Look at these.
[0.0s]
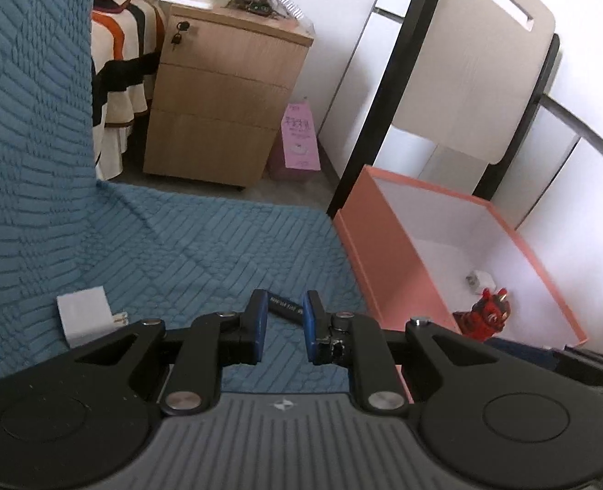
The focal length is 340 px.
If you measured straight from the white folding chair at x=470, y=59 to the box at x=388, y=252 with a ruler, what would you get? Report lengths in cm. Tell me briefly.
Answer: Roughly 33.9 centimeters.
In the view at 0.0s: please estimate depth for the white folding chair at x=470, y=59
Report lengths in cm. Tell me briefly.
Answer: Around 43.5 centimeters.
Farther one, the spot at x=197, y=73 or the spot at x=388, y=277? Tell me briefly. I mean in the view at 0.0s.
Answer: It would be the spot at x=197, y=73.
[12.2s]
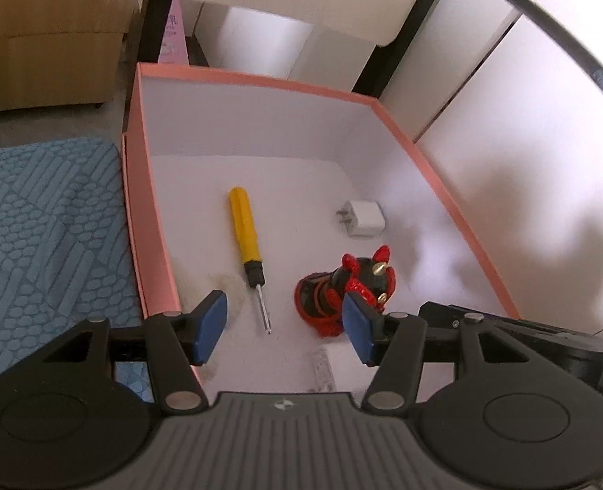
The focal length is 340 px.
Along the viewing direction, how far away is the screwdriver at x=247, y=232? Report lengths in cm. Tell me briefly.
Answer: It's roughly 33.8 centimeters from the lens.
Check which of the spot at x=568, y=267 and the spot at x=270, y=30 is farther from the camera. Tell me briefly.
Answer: The spot at x=270, y=30, I'd say.
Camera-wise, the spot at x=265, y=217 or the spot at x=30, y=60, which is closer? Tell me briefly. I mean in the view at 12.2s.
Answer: Going with the spot at x=265, y=217.
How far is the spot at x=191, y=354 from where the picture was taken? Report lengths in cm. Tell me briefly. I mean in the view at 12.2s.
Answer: Its depth is about 9.8 centimeters.
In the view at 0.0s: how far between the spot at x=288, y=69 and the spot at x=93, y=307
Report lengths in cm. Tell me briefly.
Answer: approx 85.3 centimeters
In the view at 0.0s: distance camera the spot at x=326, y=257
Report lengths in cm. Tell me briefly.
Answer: 49.0 centimeters.
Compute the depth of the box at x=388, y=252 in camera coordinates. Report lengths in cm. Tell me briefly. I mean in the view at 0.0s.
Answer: Maybe 41.6 centimeters.
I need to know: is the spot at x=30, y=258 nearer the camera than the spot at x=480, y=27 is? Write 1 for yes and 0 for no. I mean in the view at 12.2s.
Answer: 1
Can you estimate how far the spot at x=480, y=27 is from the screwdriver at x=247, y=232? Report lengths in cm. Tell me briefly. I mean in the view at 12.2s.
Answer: Close to 38.2 centimeters.
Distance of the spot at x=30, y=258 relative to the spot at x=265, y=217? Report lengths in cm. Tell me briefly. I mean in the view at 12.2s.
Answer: roughly 25.2 centimeters
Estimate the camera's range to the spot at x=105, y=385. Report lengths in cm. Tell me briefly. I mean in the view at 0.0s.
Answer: The depth is 6.0 centimeters.
